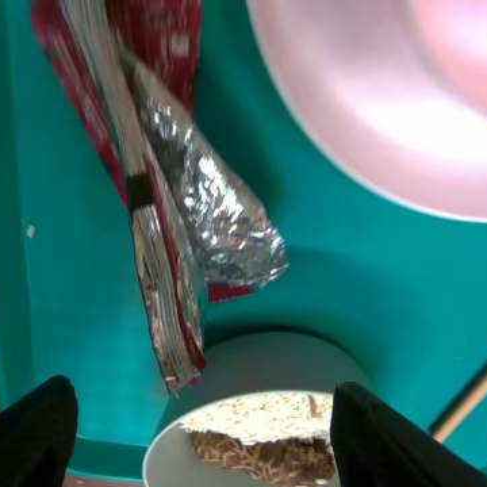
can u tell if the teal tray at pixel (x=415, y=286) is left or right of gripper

right

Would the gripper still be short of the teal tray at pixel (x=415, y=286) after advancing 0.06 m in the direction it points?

yes

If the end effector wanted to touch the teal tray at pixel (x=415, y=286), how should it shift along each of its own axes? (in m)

right by 0.093 m; down by 0.029 m; forward by 0.094 m

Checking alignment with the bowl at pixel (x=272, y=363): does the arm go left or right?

right

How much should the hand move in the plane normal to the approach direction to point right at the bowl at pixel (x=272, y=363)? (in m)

right by 0.029 m; down by 0.054 m

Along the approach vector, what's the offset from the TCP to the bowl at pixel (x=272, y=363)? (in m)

0.073 m

